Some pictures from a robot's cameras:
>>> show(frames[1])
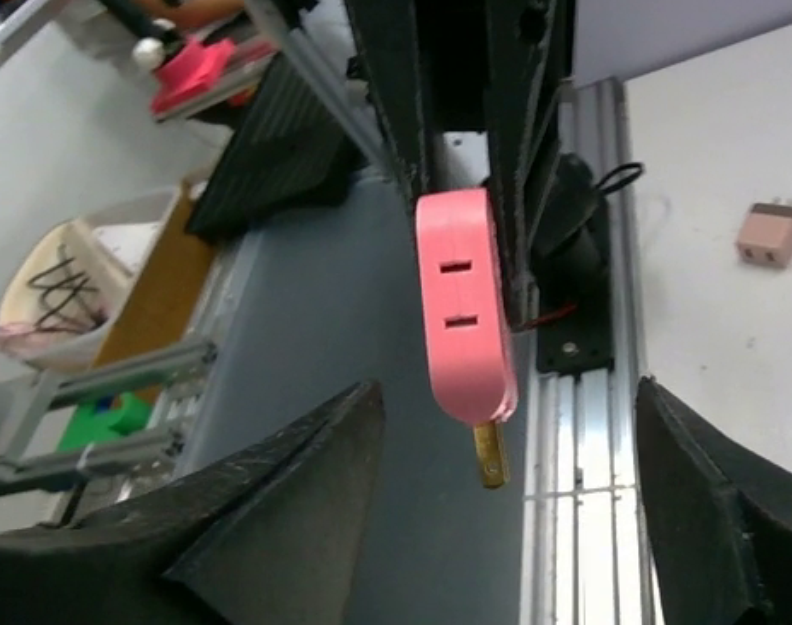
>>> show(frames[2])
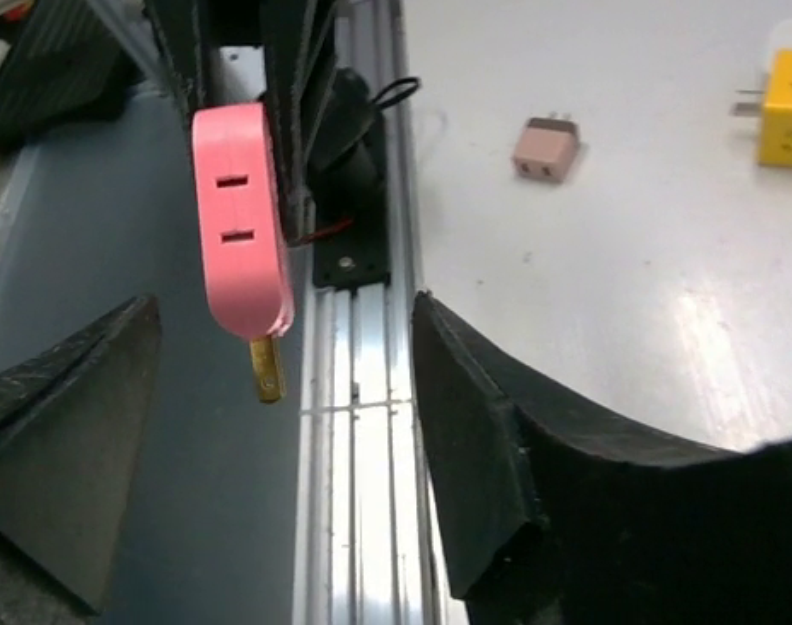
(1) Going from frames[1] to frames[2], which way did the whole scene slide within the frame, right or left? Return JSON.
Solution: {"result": "left"}
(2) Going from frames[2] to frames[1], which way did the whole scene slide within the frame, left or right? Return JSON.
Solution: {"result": "right"}
